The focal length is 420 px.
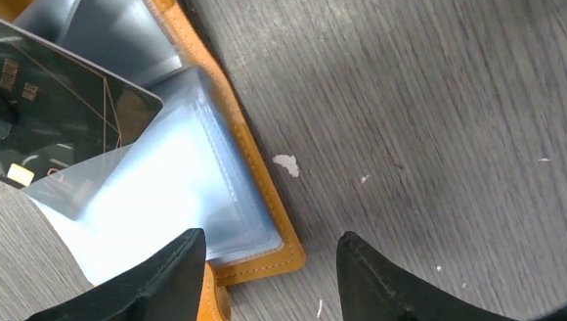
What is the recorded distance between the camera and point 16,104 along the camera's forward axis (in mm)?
125

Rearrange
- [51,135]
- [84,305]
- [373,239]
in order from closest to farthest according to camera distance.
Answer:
1. [84,305]
2. [51,135]
3. [373,239]

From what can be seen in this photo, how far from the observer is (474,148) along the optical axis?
5.34 inches

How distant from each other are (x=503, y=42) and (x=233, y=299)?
5.44 inches

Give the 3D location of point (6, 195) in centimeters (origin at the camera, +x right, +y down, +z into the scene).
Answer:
(-12.3, 1.5, 18.4)

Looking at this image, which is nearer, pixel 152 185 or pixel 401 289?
pixel 401 289

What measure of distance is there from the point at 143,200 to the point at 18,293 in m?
0.11

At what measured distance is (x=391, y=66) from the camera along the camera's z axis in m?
0.13

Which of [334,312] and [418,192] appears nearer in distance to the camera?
[418,192]

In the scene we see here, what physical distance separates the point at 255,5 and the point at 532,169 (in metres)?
0.10

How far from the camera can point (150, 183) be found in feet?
0.49

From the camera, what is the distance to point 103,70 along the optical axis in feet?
0.39

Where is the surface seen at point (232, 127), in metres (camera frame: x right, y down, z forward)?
(-0.017, -0.011, 0.143)

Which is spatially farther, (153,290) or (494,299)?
(494,299)

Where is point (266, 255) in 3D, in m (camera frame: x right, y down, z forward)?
(-0.007, 0.037, 0.161)

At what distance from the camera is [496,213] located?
0.14m

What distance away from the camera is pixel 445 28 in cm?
12.5

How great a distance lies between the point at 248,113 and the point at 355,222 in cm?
5.5

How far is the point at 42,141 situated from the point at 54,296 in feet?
0.34

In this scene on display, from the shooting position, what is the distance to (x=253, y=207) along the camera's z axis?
0.15 meters

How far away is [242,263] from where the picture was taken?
16.4 cm

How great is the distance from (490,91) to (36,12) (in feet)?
0.43

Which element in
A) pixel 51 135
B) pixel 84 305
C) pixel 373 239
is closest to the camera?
pixel 84 305
